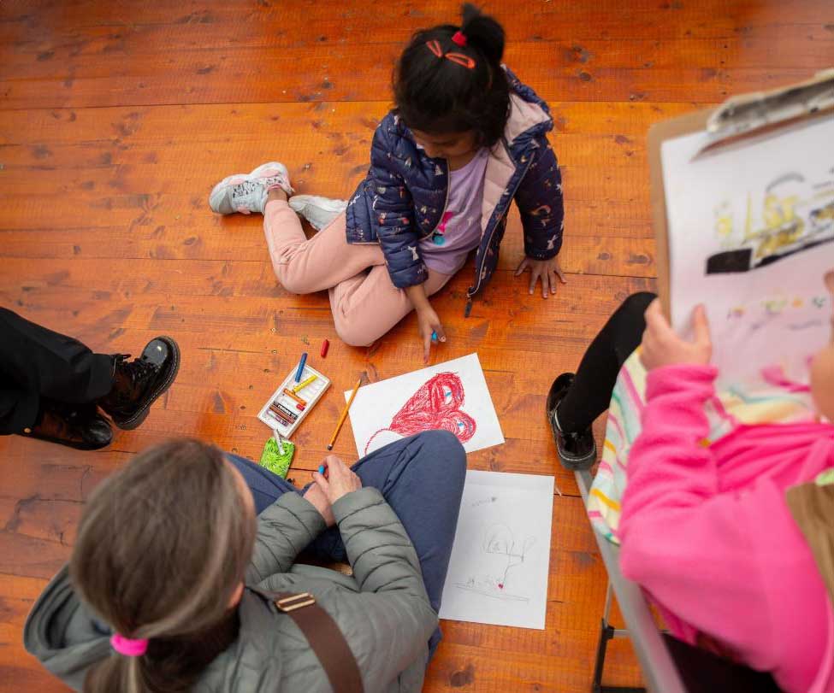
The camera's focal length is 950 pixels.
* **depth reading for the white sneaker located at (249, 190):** 7 feet
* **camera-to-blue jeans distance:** 5 feet
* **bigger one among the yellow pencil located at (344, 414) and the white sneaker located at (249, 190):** the white sneaker
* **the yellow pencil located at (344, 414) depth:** 6 feet
